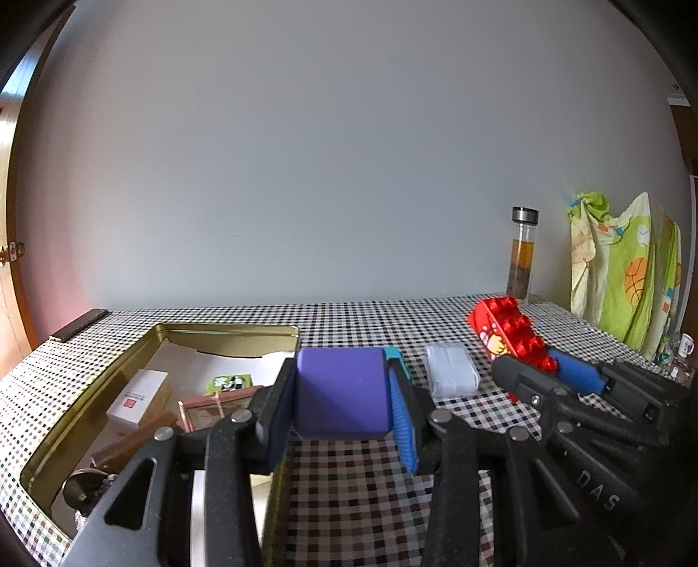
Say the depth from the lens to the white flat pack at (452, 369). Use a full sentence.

The image puts the white flat pack at (452, 369) at a depth of 26.6cm.

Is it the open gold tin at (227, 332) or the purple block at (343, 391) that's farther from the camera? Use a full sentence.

Of the pair the open gold tin at (227, 332) and the purple block at (343, 391), the one farther out is the open gold tin.

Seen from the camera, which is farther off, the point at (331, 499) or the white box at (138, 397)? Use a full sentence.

When the point at (331, 499) and the white box at (138, 397) are compared by camera distance, the farther is the white box at (138, 397).

